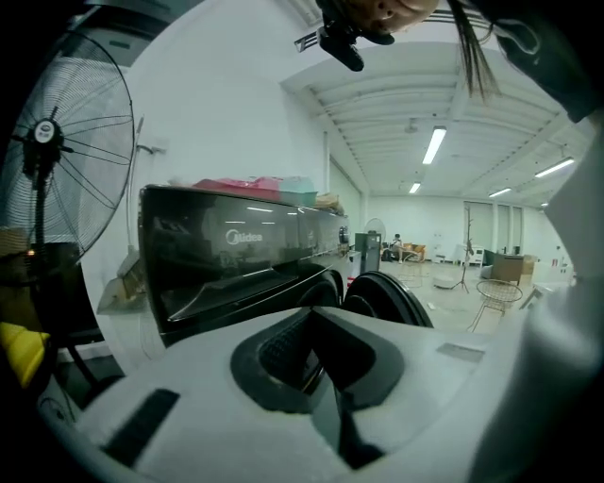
(1) At what distance from the camera does point x=287, y=248 appear?
Solution: 0.2 m.
(2) Work out how far point x=228, y=148 is from the camera's viewpoint.
Solution: 0.8 m.
(3) How far does the camera sit from point x=365, y=184?
Solution: 4.5 m.
(4) Point x=314, y=118 — depth?
Solution: 1.6 m.
(5) How far is point x=363, y=240 located from point x=287, y=248?
Solution: 2.6 m.
(6) In this picture, how far from the camera is point x=313, y=137?
Solution: 1.7 m.
(7) So is point x=418, y=240 further from the camera than 2.8 m, would you say?
Solution: Yes.
